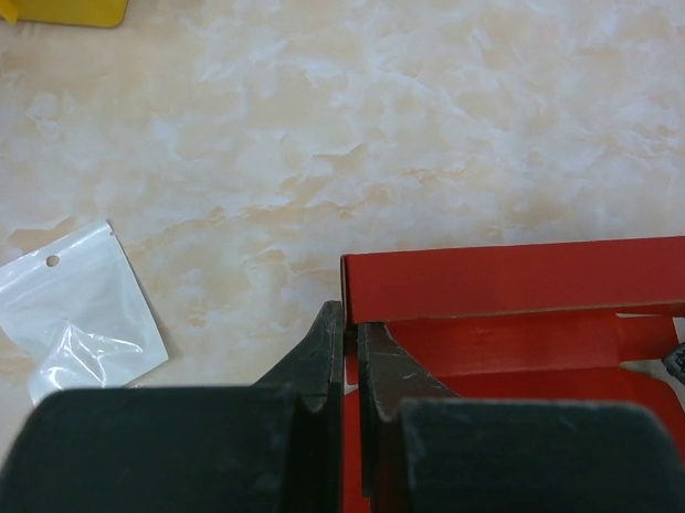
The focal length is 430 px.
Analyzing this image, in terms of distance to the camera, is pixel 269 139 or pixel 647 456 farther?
pixel 269 139

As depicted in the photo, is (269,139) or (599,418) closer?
(599,418)

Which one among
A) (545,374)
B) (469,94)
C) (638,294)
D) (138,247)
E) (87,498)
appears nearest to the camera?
(87,498)

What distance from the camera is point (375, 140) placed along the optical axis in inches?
8.85

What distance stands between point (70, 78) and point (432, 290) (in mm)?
227

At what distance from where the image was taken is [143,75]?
232mm

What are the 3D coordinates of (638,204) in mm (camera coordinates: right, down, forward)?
(153, -27, 219)

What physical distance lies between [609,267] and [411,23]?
0.612 ft

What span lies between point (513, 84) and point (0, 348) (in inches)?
11.27

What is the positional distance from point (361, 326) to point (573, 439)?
87 millimetres

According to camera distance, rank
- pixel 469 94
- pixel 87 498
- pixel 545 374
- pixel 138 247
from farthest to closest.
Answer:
pixel 469 94 → pixel 138 247 → pixel 545 374 → pixel 87 498

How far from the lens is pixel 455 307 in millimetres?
120

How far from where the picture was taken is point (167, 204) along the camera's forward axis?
0.214 meters

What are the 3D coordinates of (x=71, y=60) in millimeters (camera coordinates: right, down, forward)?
(-146, -106, 233)

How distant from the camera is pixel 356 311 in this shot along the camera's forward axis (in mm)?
121

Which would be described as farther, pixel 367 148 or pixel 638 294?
pixel 367 148

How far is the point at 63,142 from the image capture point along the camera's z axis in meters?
0.221

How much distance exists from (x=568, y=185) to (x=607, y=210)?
0.90 inches

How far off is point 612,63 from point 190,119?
23.7cm

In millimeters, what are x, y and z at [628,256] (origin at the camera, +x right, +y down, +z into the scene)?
(84, 0, 124)

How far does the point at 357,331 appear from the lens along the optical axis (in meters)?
0.115

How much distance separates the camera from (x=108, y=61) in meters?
0.234

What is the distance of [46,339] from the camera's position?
19.5 centimetres
